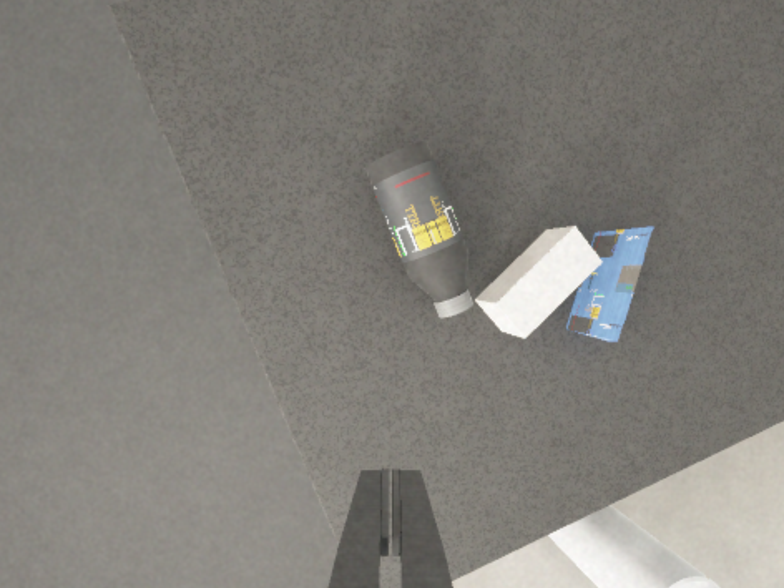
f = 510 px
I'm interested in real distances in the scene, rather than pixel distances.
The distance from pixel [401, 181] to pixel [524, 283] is 125 millimeters.
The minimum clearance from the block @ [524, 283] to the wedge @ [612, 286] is 14 millimeters.
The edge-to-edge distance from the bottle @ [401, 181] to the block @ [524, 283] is 11 millimeters.
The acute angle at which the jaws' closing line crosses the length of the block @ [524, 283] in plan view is 44 degrees.
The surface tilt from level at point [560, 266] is 0 degrees.
